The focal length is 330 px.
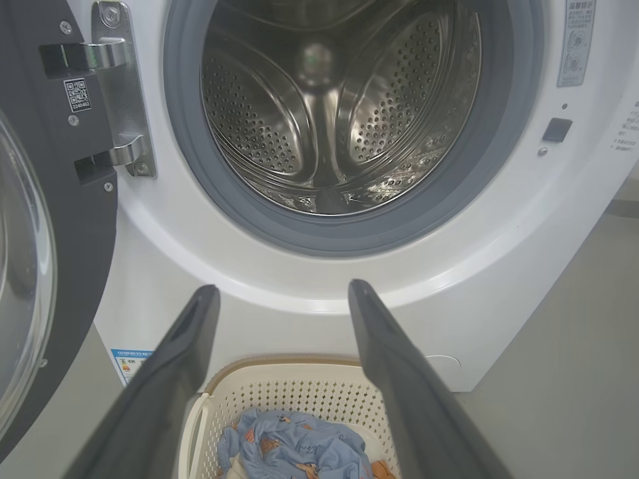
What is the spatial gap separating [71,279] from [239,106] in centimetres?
42.1

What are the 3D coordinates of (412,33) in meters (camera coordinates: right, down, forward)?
(0.147, -0.326, 0.521)

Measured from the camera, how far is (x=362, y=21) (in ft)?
1.707

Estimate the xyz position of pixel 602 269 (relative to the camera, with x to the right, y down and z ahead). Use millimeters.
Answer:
(797, 86, 972)

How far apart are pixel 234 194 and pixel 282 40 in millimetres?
341

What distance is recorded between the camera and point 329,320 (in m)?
0.422

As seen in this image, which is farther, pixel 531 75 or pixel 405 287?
pixel 405 287

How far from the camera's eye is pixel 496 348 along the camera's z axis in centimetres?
49.7

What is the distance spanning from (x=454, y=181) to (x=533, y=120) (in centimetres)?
8.7

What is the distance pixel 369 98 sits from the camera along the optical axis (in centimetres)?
57.3

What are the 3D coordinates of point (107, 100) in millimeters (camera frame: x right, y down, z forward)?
(-166, -109, 240)

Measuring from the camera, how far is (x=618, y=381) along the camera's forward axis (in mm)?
652

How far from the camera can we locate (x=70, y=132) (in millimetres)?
200

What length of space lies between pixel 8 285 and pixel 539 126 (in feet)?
1.444

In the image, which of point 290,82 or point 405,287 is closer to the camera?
point 405,287

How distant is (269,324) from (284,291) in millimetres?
50

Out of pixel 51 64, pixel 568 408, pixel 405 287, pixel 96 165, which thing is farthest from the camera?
pixel 568 408

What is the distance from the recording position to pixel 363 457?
0.445 meters

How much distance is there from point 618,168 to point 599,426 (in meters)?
0.479

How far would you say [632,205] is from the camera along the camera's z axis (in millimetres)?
1259

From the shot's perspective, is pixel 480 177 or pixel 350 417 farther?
pixel 350 417

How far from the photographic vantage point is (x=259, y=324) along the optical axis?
0.411m

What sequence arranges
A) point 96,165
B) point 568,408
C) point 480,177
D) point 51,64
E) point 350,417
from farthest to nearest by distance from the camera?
1. point 568,408
2. point 350,417
3. point 480,177
4. point 96,165
5. point 51,64
